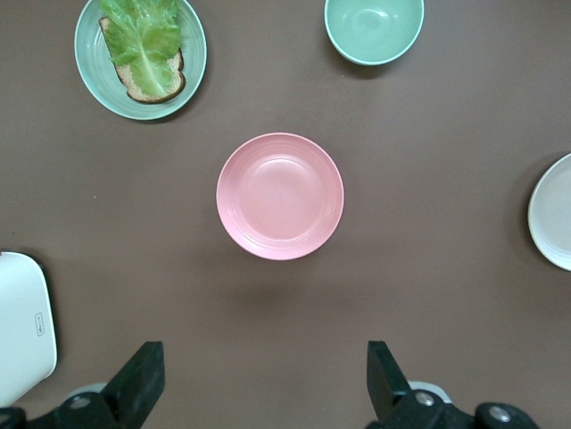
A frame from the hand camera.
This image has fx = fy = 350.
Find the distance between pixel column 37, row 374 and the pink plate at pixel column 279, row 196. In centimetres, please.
50.0
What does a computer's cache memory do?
Cache memory keeps frequently used data close to the processor so it can be reached more quickly.
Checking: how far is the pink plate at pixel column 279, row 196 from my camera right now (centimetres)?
56.1
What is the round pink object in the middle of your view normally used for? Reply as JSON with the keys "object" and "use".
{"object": "plate", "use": "serving or holding food"}
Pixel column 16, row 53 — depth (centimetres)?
54.9
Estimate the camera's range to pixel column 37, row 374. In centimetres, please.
57.2
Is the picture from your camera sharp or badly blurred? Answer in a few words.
Fairly sharp
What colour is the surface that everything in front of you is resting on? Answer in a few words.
Plain greyish brown
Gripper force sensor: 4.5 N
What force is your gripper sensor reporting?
My gripper force sensor is reporting 4.5 N.
